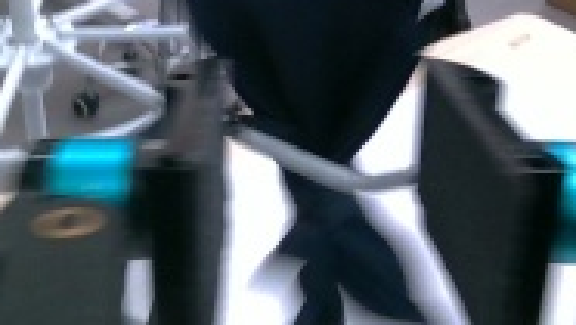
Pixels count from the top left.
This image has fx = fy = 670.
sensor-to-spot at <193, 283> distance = 3.2 in
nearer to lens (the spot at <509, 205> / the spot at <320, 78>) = the spot at <509, 205>
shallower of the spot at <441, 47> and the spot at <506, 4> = the spot at <441, 47>
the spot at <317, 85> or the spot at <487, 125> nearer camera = the spot at <487, 125>
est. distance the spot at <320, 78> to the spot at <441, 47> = 21.1 in
